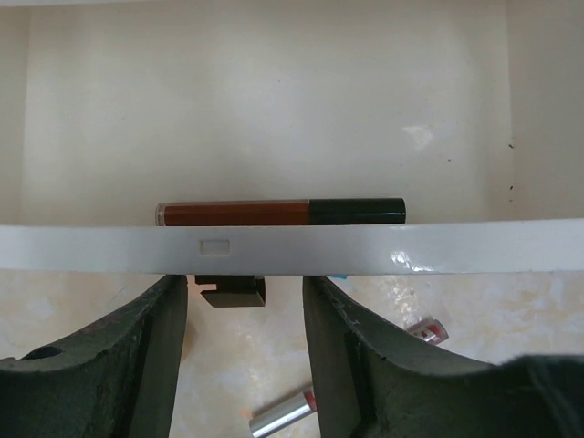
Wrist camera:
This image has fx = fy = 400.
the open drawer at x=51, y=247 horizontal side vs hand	left
